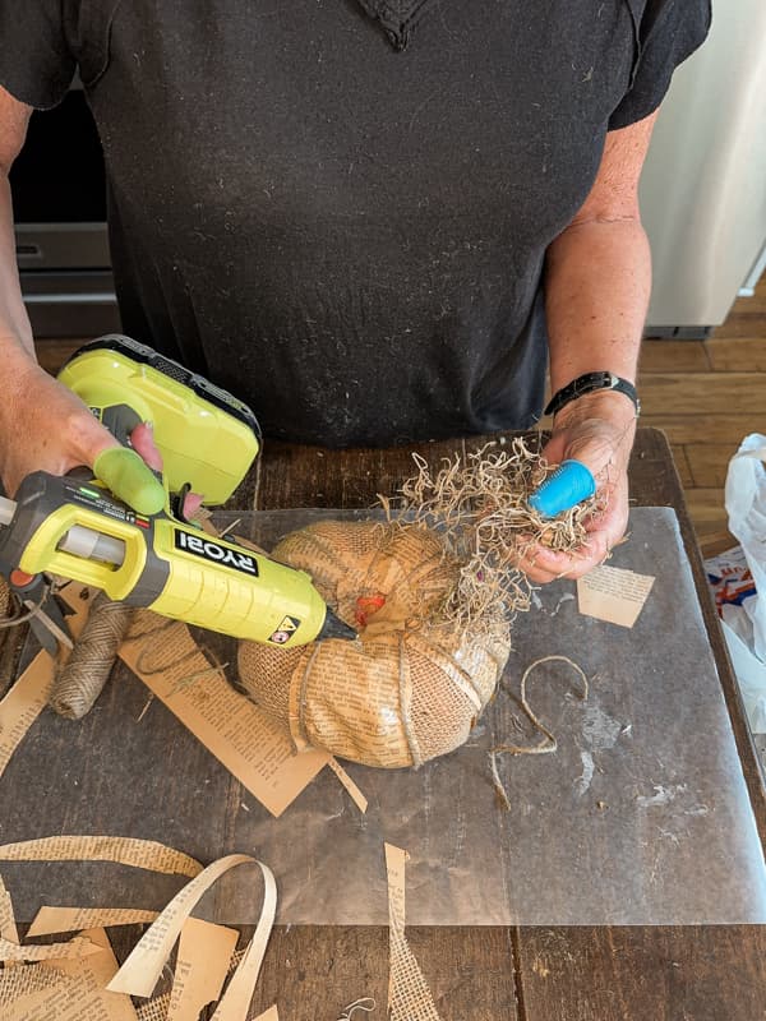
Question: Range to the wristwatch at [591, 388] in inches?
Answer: 30 inches

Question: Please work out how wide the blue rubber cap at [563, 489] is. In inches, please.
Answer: 1 inch

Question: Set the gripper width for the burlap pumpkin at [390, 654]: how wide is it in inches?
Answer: 7 inches

